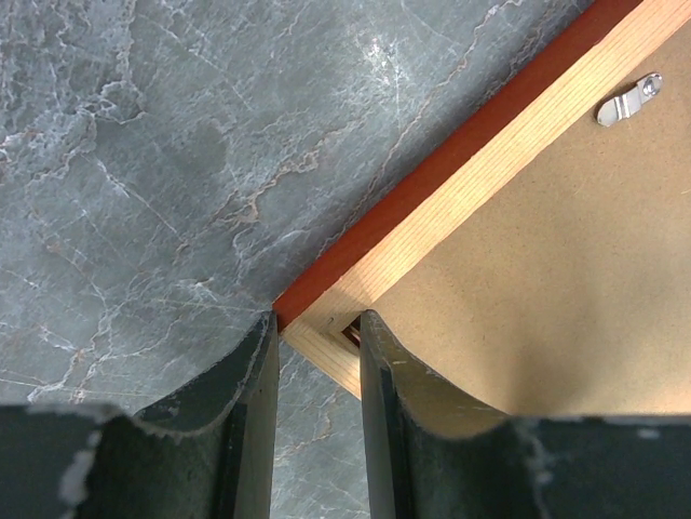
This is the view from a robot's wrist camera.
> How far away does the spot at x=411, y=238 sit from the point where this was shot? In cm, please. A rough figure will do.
roughly 14 centimeters
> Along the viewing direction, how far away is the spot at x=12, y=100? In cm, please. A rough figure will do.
roughly 11 centimeters
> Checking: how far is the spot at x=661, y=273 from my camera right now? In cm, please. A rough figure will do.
roughly 19 centimeters
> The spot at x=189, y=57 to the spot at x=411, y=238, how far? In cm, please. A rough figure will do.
roughly 8 centimeters
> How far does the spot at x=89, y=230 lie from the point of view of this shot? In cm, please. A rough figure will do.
roughly 13 centimeters
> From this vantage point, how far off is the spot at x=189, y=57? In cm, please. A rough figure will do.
roughly 12 centimeters
